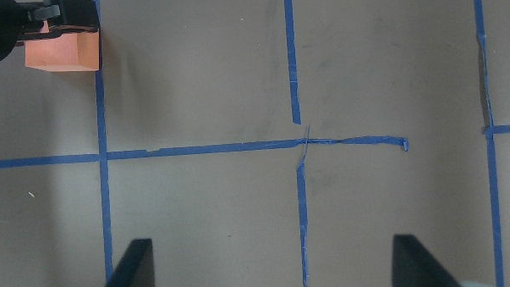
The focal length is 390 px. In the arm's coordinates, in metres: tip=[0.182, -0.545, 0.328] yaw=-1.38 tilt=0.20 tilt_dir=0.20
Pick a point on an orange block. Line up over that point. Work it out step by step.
Orange block: pixel (73, 52)
Where the gripper would land: (254, 175)
Error right in the picture ≈ -0.198 m
Error up in the picture ≈ 0.145 m
Picture right, in the arm's axes = (cos(yaw), sin(yaw)) = (cos(-1.38), sin(-1.38)) = (0.190, -0.982)
Picture up, in the arm's axes = (-sin(yaw), cos(yaw)) = (0.982, 0.190)
Move = error right × picture right + error up × picture up = -0.198 × (0.190, -0.982) + 0.145 × (0.982, 0.190) = (0.105, 0.222) m
New position = tip + move = (0.182, -0.545) + (0.105, 0.222) = (0.287, -0.323) m
Length of the move = √(0.105² + 0.222²) = 0.246 m
Lined up already (within 0.02 m)? 0.246 ≥ 0.02, so no
